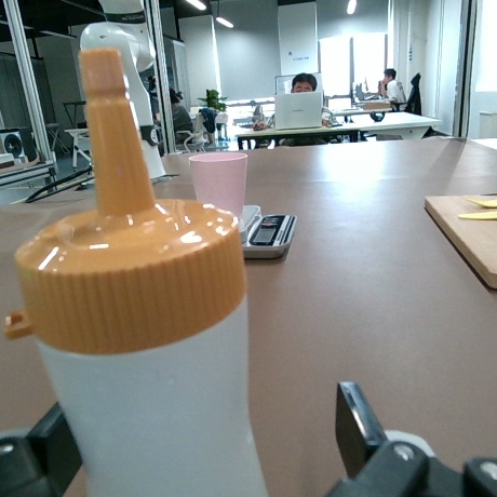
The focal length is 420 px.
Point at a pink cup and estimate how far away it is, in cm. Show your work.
Location: (218, 173)
Endpoints: (193, 185), (244, 185)
Size in the image = 244 - 193 = 51 px
Actual size ≈ 6.5 cm
Distance = focal length · actual size / size in the image = 420 · 6.5 / 51 = 53.5 cm
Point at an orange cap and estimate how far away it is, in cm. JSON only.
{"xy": [134, 274], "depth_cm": 7.7}
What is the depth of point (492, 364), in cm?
29.0
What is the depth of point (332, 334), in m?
0.34
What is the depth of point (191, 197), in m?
0.90
